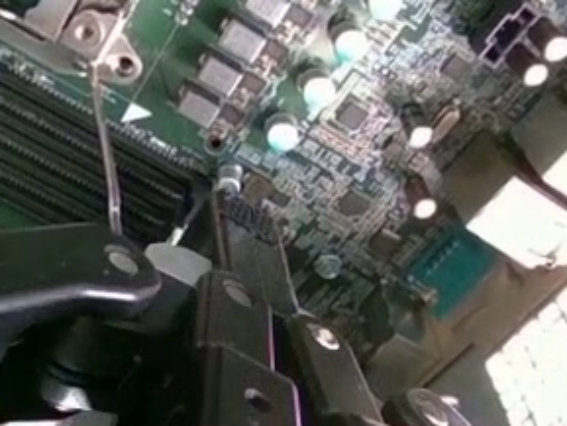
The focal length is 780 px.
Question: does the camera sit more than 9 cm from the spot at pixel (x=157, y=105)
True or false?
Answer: True

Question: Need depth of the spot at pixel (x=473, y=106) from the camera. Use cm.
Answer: 21.7

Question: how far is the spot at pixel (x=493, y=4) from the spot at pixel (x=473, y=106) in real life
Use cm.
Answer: 2.6

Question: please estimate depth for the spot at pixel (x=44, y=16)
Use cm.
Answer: 18.8

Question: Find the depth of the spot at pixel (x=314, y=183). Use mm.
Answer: 225

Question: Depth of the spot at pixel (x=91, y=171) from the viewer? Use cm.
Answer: 21.6

